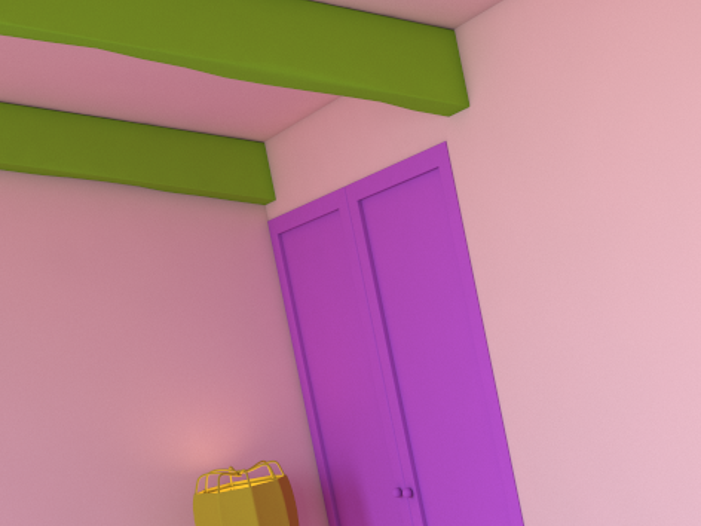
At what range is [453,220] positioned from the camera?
491 centimetres

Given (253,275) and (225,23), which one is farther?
(253,275)

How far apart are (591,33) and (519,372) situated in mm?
1244

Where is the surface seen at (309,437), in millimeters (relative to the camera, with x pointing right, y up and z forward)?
(-196, -840, 6296)

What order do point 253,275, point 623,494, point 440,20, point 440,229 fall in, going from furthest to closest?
point 253,275
point 440,229
point 440,20
point 623,494

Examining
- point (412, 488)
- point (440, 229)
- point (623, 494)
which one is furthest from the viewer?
point (412, 488)

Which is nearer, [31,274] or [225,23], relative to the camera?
[225,23]

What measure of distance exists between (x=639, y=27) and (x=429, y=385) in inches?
74.0

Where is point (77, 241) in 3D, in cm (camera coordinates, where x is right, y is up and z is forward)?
(-123, 10, 593)

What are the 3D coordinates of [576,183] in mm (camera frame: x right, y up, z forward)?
(720, 250, 4256)

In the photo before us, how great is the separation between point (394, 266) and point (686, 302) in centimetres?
171

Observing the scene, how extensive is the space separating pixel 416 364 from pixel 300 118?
1.27 metres

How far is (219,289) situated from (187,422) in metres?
0.65

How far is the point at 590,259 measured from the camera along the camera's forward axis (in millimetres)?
4248

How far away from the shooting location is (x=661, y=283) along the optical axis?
397 centimetres

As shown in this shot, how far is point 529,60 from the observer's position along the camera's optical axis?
4.38 m

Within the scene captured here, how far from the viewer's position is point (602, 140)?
412cm

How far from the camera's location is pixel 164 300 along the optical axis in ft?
19.9

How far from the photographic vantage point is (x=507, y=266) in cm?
466

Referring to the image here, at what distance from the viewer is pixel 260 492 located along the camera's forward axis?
5.60 meters

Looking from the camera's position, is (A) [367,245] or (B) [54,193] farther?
(B) [54,193]

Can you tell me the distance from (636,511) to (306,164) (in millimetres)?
2377

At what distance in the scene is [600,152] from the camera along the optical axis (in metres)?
4.13
